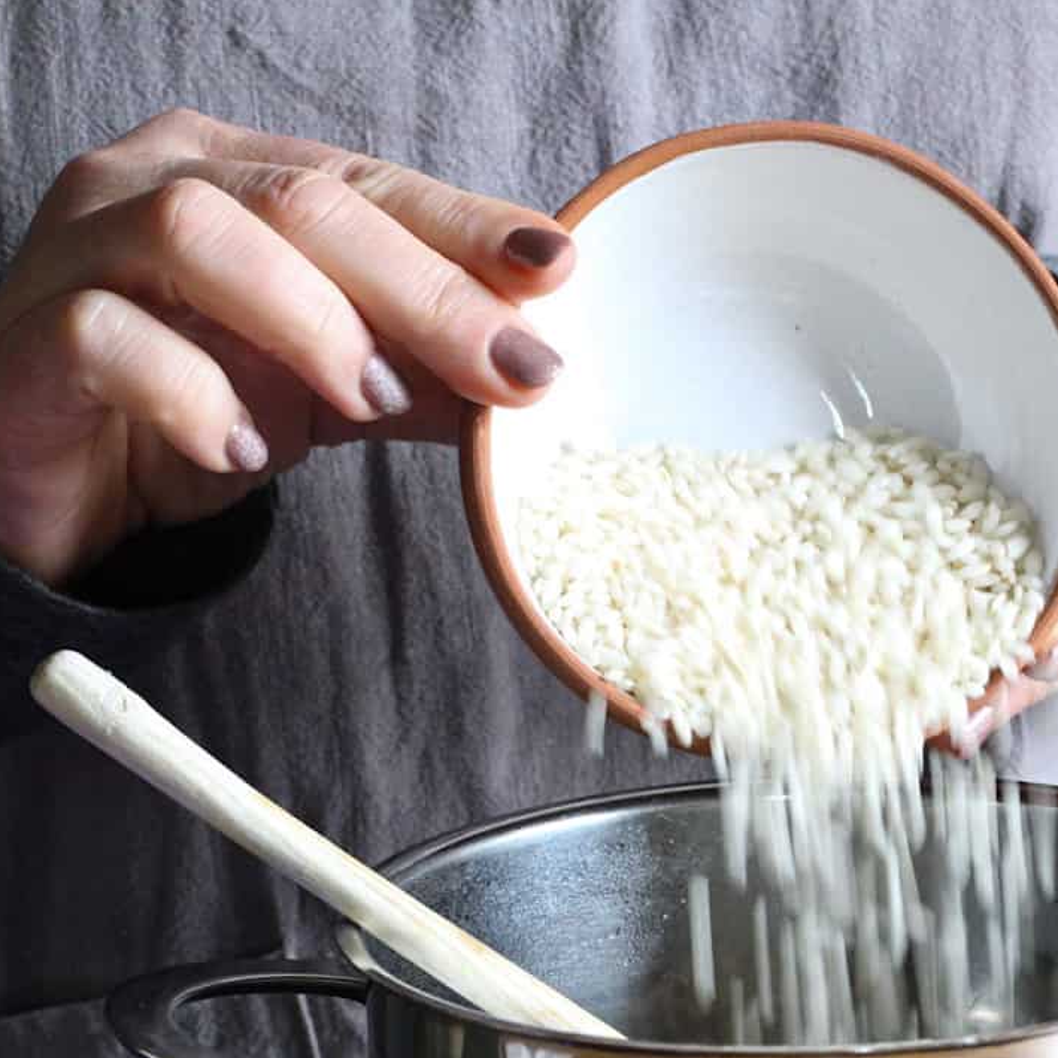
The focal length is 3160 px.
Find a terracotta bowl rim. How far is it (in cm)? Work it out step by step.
Location: (725, 141)
Opposite edges: (478, 555), (1034, 255)
Span in the image = √((1034 - 478)² + (555 - 255)²) = 632 px
Physical span ≈ 13.4 cm
Distance from the camera = focal length · physical span / span in the image = 3160 · 13.4 / 632 = 67.0 cm
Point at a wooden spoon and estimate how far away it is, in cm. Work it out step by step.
Location: (293, 846)
Opposite edges: (36, 672), (617, 1034)
Span in the image = √((617 - 36)² + (1034 - 672)²) = 685 px
Physical span ≈ 13.5 cm
Distance from the camera = focal length · physical span / span in the image = 3160 · 13.5 / 685 = 62.3 cm
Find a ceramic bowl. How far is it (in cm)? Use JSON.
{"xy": [794, 339], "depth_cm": 73.7}
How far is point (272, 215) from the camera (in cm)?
63.7
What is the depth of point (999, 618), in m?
0.690
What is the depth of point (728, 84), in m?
0.772
